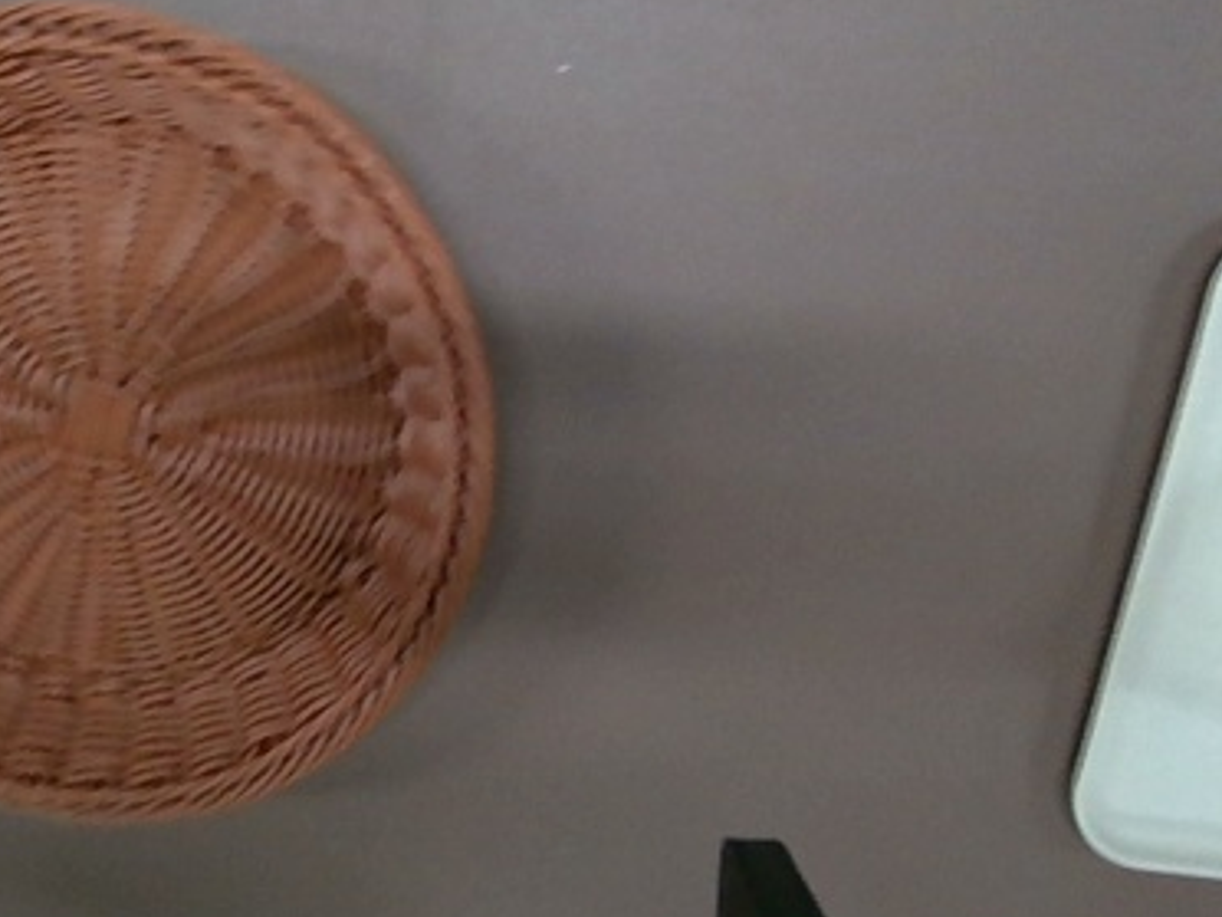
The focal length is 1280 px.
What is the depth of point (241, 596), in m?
0.499
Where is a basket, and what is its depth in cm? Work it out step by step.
Position in the image: (80, 386)
Edges: (80, 4), (80, 816)
Size in pixels = 816 - 4 = 812 px
Physical size: about 29.1 cm
Depth = focal length * physical size / size in pixels = 1280 * 29.1 / 812 = 45.9 cm
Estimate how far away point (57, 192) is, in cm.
46.4
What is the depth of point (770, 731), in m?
0.518
